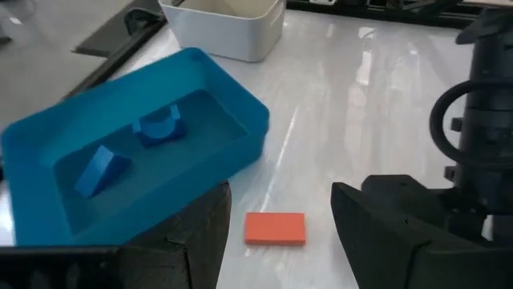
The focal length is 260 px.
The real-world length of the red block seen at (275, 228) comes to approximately 6.1 cm.
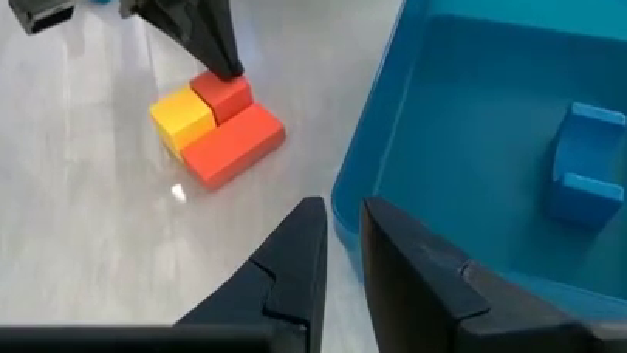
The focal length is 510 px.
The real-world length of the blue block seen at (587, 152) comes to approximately 6.6 cm.
